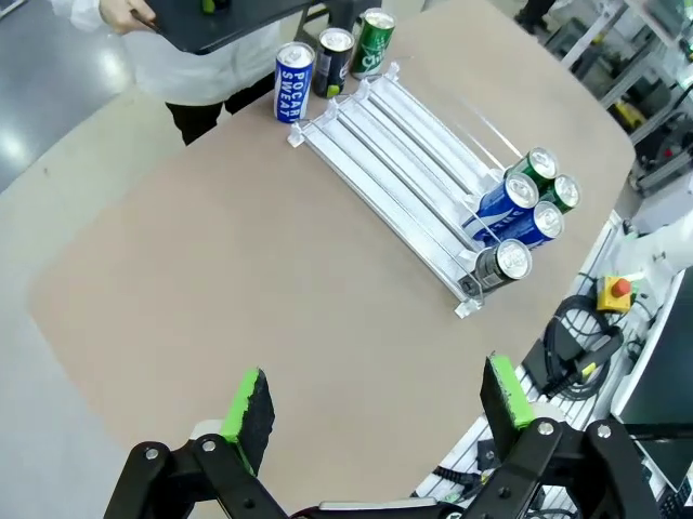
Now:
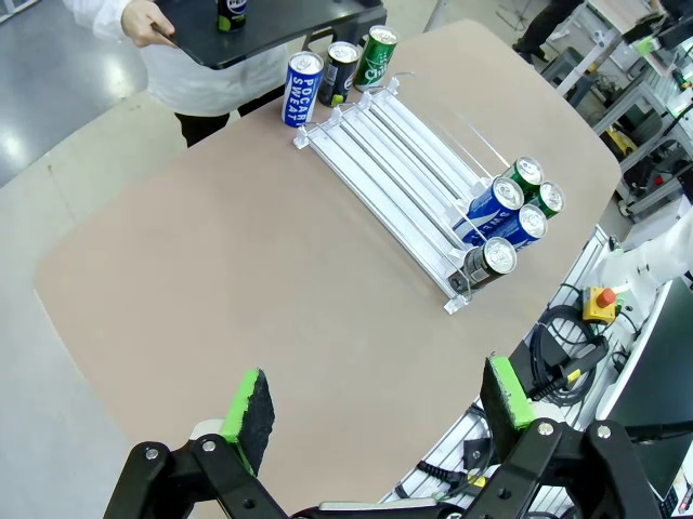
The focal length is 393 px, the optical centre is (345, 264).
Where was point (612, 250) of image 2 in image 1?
[626, 234]
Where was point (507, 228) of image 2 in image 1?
[520, 227]
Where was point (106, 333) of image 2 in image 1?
[104, 357]
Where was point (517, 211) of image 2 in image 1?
[531, 209]
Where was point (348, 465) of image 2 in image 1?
[358, 480]
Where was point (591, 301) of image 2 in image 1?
[606, 291]
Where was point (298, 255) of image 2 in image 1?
[298, 264]
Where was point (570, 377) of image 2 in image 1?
[584, 372]
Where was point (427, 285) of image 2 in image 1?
[435, 288]
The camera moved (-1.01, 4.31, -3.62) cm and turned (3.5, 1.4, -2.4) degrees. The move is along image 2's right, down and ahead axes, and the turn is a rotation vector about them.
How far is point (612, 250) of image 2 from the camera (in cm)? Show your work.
Match in image 1: (626, 234)
Lens distortion: too large to triangulate
Depth ≈ 91.8 cm
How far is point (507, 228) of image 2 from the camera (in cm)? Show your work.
Match in image 1: (520, 227)
Lens distortion: too large to triangulate
Depth ≈ 53.8 cm
